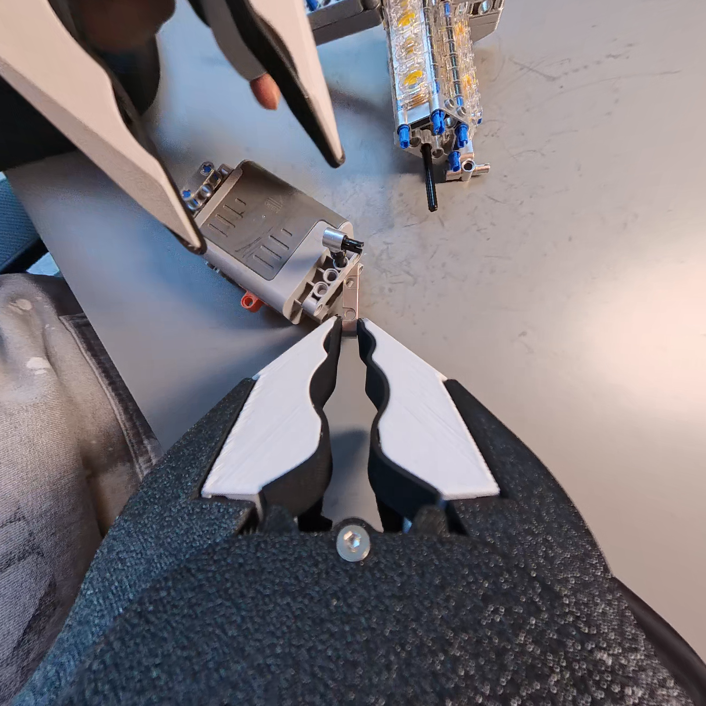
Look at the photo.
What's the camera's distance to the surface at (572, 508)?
6.1 cm

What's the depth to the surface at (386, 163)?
17.7 cm

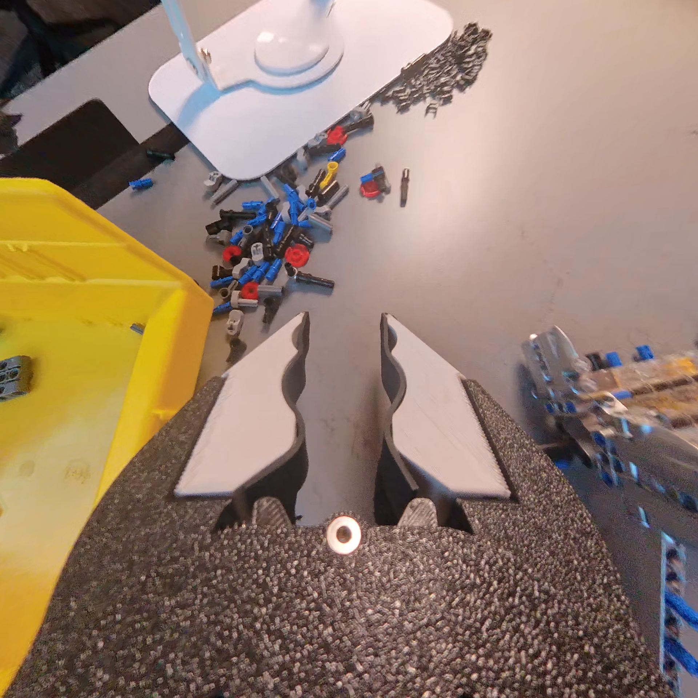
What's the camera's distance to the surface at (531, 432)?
15.2 cm

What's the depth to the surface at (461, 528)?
6.1 cm

